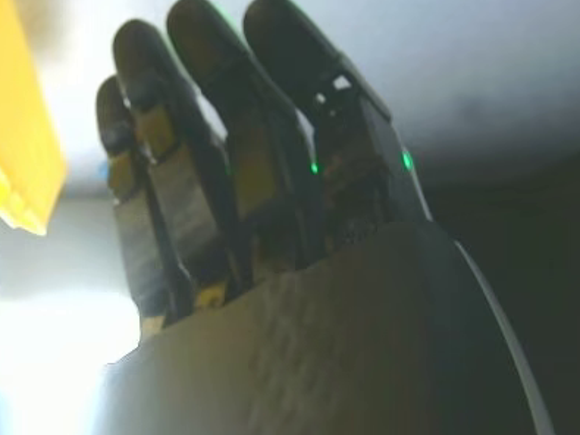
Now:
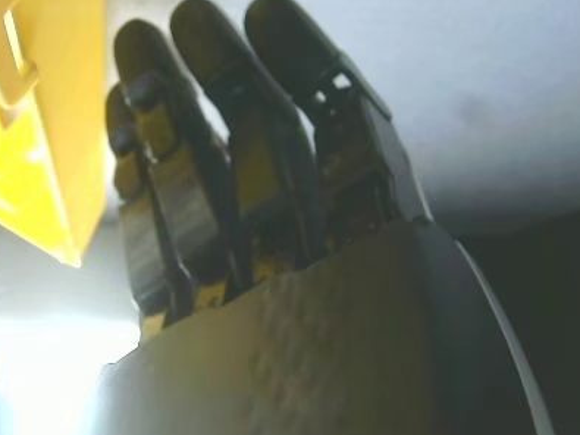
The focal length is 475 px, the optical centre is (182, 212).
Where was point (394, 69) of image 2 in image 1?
[369, 0]
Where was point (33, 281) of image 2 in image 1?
[24, 262]
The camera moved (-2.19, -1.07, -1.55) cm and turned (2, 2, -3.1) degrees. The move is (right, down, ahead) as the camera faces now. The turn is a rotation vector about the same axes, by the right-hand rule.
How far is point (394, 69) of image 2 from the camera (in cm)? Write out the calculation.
In image 1: (369, 0)
Lens distortion: small
With the camera's turn undone = (369, 0) rotated by (-2, -2, 3.1) degrees = (358, 32)
Parallax in y = 32 - 69 = -37 px
Pixels from centre = 32 - 212 = -180 px
Depth = (focal length * move down - pixels from centre * move ahead) / parallax = (475 * (-1.07) - (-180) * (-1.55)) / (-37) = (-508.25 - 279) / (-37) = -787.25 / (-37) = 21.3 cm
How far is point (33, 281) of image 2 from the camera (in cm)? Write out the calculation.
In image 1: (24, 262)
Lens distortion: small
With the camera's turn undone = (24, 262) rotated by (-2, -2, 3.1) degrees = (2, 270)
Parallax in x = 2 - 33 = -31 px
Pixels from centre = 2 - 182 = -180 px
Depth = (focal length * move right - pixels from centre * move ahead) / parallax = (475 * (-2.19) - (-180) * (-1.55)) / (-31) = (-1040.25 - 279) / (-31) = -1319.25 / (-31) = 42.6 cm
